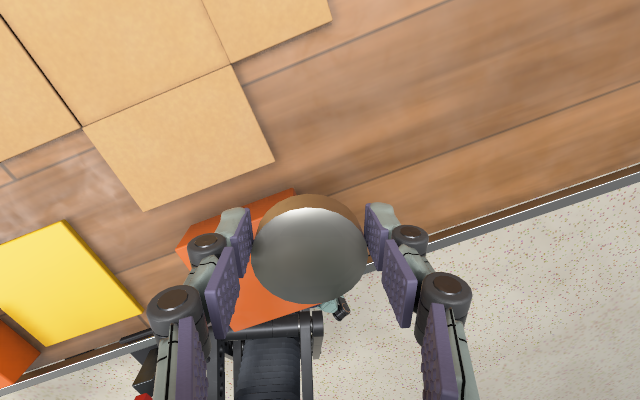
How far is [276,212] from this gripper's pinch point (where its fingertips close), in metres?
0.02

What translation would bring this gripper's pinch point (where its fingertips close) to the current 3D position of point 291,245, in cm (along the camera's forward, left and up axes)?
(0.5, 0.9, -0.3)

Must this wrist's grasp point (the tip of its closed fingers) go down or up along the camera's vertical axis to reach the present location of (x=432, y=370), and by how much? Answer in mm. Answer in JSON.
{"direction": "down", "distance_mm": 23}

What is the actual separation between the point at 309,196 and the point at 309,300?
5.8 cm

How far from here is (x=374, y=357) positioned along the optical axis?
5.722 feet

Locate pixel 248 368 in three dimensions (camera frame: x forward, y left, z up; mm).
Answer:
(680, 166, -391)

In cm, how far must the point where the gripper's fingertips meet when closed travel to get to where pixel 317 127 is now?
19.0

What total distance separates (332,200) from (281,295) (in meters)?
0.06

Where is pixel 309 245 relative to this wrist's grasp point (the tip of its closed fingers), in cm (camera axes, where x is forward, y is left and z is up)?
(0.5, 0.0, -0.3)

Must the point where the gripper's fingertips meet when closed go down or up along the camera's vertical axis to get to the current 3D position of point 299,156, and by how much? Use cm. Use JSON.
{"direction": "up", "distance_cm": 6.6}

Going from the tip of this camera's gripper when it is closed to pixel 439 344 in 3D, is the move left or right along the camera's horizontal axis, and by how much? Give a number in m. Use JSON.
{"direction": "right", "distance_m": 0.035}

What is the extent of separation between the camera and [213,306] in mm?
95

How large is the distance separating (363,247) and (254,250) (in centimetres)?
5.5

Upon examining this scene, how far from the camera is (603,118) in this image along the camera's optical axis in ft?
1.05

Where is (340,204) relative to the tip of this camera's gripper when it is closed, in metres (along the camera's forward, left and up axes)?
(0.013, -0.015, 0.017)

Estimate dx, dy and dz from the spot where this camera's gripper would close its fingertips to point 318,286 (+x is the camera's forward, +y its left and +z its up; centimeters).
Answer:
(1.6, -0.4, -2.6)

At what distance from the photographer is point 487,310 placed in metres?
1.64

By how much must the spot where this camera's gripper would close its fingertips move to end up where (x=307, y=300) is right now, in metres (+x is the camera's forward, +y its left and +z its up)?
(0.022, 0.002, -0.036)

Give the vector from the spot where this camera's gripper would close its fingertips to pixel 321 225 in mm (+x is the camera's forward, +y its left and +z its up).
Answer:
(1, -6, 7)

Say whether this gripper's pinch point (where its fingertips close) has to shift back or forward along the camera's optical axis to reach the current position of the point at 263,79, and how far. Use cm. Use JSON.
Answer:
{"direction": "forward", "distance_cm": 14.2}
